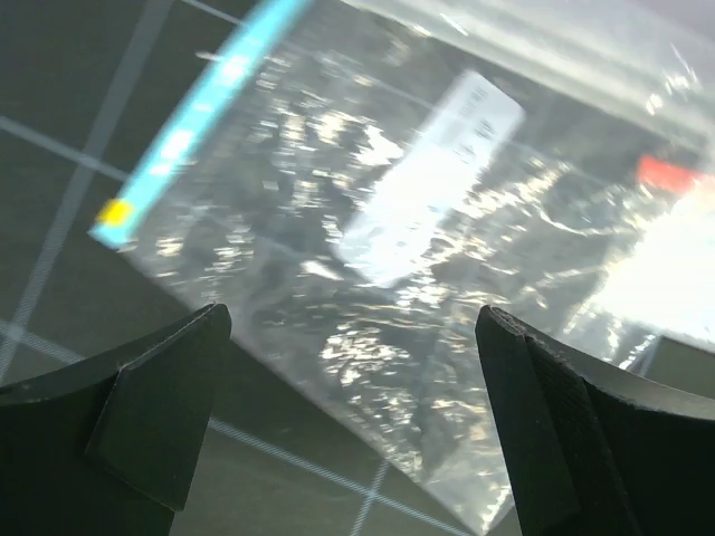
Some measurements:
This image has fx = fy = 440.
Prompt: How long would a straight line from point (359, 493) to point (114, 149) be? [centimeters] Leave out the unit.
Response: 23.6

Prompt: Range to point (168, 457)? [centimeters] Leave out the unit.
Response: 10.3

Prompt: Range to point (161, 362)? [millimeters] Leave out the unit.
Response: 97

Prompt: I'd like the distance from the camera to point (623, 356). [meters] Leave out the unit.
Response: 0.237

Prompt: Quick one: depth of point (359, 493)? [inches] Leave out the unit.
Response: 9.4

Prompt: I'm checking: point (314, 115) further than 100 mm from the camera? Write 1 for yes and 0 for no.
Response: 1

